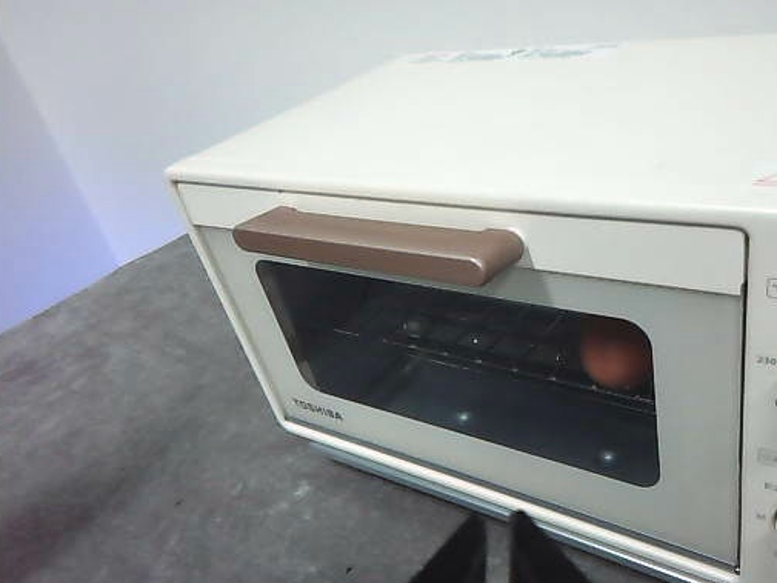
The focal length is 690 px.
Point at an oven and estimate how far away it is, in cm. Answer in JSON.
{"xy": [606, 139], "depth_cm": 27.5}
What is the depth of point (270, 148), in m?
0.348
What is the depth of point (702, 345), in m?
0.243
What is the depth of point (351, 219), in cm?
29.2
